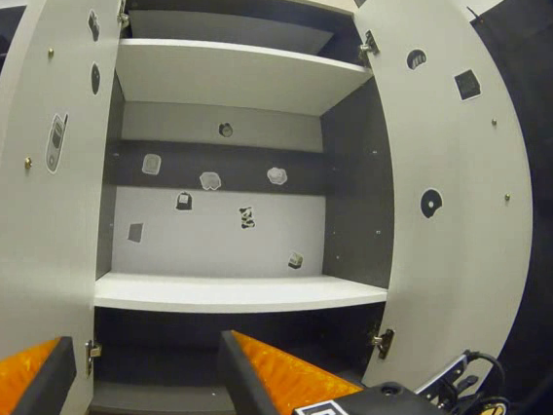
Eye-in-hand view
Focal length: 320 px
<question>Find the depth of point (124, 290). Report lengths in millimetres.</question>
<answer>Roughly 421 mm.</answer>
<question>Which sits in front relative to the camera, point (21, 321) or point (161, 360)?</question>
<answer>It looks like point (21, 321) is nearer.</answer>
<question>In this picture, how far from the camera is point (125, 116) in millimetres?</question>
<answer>634 mm.</answer>
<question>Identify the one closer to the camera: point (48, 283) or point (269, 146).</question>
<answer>It looks like point (48, 283) is nearer.</answer>
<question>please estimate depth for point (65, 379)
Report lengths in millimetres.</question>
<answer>Maybe 104 mm.</answer>
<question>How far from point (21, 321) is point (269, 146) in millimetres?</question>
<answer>It comes to 684 mm.</answer>
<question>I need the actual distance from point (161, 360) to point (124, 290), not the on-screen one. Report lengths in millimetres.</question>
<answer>roughly 220 mm</answer>
